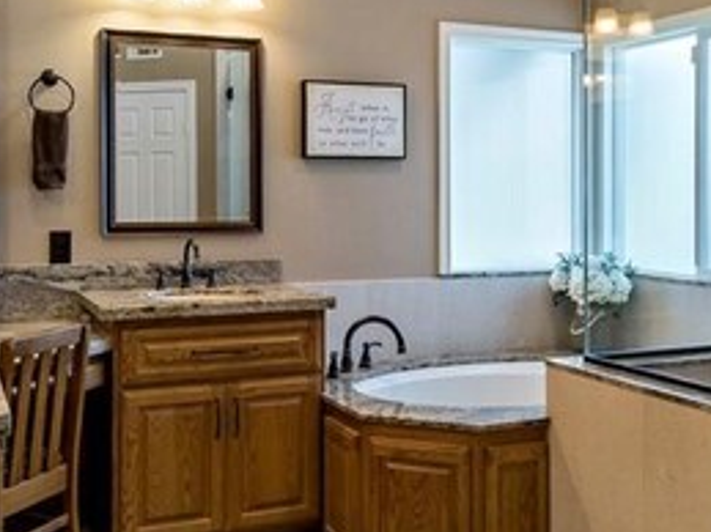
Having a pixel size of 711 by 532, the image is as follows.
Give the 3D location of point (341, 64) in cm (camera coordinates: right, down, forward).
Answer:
(-6, -89, 403)

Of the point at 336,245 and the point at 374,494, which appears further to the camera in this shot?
the point at 336,245

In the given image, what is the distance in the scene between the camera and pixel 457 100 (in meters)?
4.35

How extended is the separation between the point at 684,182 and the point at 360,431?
1678 mm

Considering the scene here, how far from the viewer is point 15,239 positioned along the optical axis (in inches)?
141

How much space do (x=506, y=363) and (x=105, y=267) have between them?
5.71 ft

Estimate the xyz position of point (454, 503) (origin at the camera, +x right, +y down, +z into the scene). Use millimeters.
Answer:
(318, 758, 3104)

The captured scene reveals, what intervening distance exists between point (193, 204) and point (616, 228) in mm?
1771

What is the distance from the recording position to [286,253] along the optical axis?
13.2 feet

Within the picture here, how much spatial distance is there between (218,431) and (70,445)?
523 millimetres

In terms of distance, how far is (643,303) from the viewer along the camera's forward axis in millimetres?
3741

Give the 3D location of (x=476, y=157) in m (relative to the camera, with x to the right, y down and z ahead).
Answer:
(0.57, -0.52, 4.43)

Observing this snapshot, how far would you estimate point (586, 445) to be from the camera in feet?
9.81

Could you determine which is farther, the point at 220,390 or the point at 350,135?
the point at 350,135

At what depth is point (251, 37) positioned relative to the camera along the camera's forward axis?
3.87 m

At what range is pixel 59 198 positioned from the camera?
3640 millimetres

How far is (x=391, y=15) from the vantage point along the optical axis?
4.10m

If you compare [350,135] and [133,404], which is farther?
[350,135]

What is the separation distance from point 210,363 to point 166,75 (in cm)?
123

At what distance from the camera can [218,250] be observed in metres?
3.90

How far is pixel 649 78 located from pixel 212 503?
237 cm
